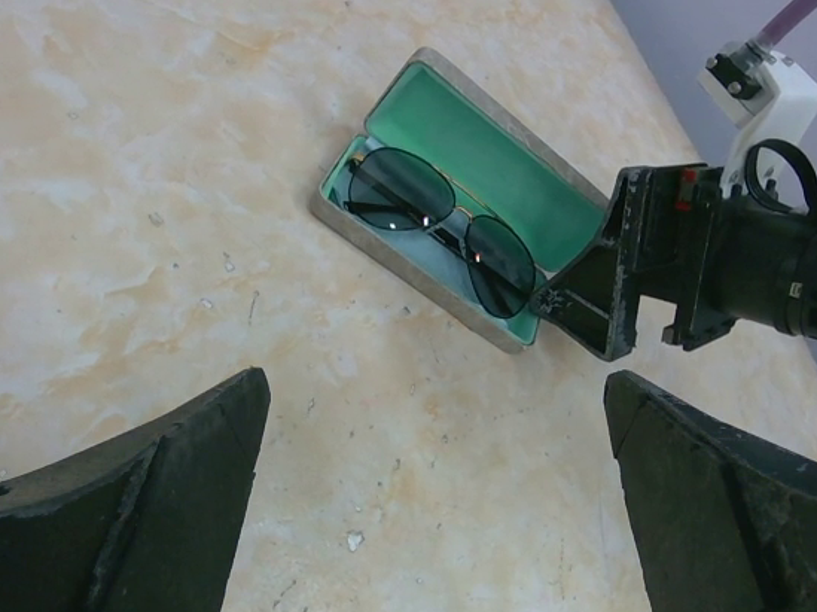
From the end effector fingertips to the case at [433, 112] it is 22 centimetres.
